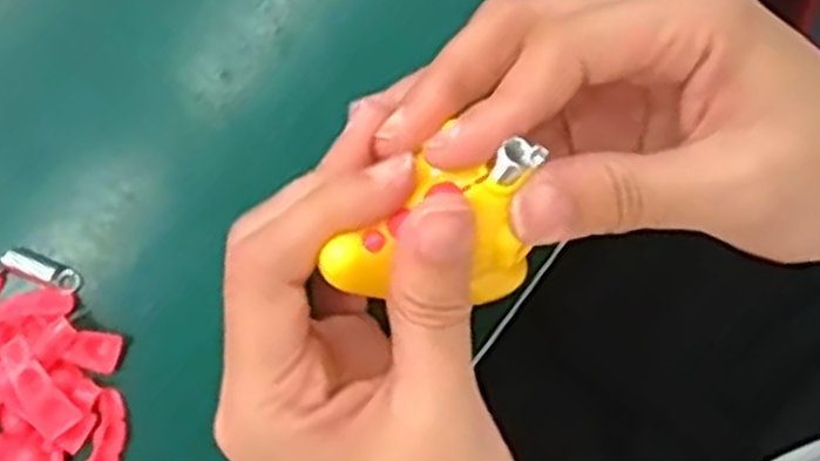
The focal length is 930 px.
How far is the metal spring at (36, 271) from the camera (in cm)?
27.7
